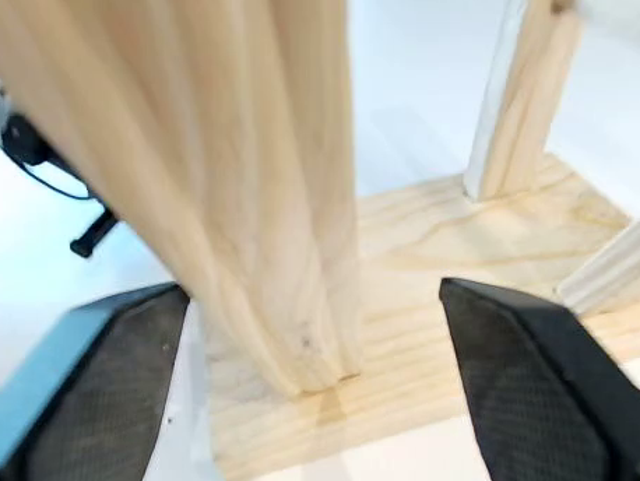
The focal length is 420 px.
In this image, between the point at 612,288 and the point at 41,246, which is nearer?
the point at 612,288

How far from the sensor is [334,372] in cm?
18.6

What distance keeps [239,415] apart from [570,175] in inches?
10.21

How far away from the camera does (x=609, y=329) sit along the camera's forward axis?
0.204 metres

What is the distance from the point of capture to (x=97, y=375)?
6.0 centimetres

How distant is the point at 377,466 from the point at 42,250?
26.3cm

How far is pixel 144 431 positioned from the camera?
7.5 centimetres

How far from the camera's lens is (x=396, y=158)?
1.108ft

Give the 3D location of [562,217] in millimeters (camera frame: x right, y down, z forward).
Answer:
(145, -13, 266)

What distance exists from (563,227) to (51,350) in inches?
10.68

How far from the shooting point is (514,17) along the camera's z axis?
21.2 centimetres

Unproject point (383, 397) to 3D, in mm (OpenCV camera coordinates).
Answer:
(29, 72, 191)

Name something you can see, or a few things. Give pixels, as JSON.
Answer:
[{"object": "leg", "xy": [231, 133]}]

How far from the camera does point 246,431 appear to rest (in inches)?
7.23

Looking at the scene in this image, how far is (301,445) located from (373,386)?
43 mm

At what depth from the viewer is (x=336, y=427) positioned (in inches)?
7.23

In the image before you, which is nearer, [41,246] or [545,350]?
[545,350]
